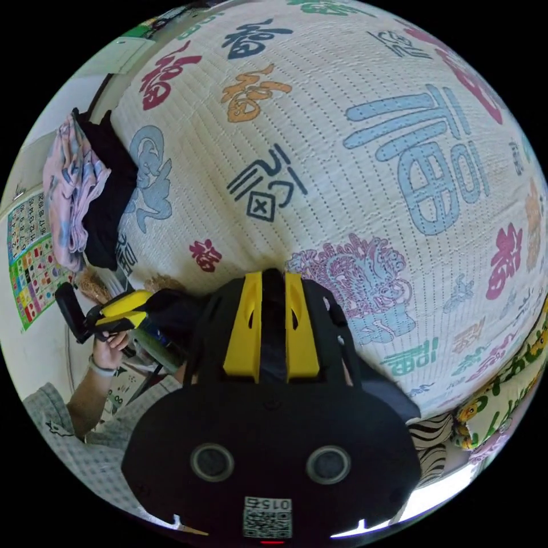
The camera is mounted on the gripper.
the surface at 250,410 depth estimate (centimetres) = 4
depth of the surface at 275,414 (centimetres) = 4
